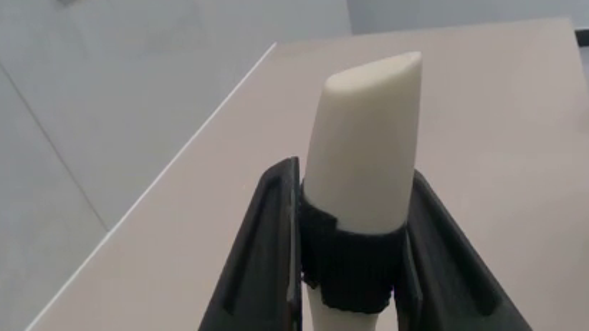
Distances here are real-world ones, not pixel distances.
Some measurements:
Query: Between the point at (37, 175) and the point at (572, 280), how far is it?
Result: 0.576 m.
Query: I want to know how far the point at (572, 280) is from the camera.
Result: 0.434 m.
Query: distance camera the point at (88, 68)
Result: 0.604 m.
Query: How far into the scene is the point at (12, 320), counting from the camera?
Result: 0.510 m.
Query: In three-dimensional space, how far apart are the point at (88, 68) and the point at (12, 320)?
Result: 0.311 m.
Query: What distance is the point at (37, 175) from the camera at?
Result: 0.538 m.
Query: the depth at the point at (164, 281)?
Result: 0.553 m.
